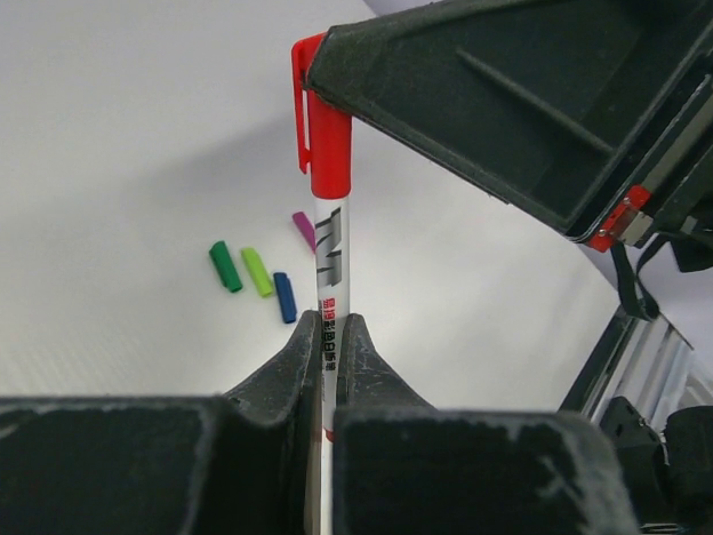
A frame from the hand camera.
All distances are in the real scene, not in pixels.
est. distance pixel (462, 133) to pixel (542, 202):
3.0 centimeters
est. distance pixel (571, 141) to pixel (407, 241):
33.9 centimeters
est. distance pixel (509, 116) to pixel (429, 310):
32.3 centimeters
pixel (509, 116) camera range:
11.4 centimeters
